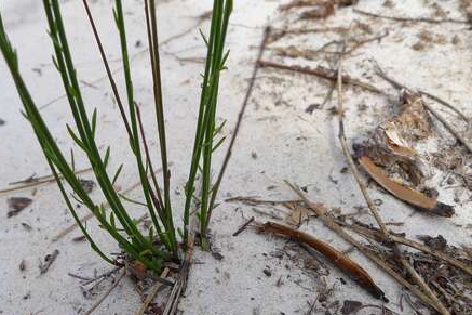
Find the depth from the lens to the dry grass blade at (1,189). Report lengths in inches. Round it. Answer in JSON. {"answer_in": 16}
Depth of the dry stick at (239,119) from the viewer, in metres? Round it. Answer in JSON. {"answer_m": 0.23}
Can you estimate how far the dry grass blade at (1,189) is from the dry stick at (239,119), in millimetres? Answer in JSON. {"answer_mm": 251}
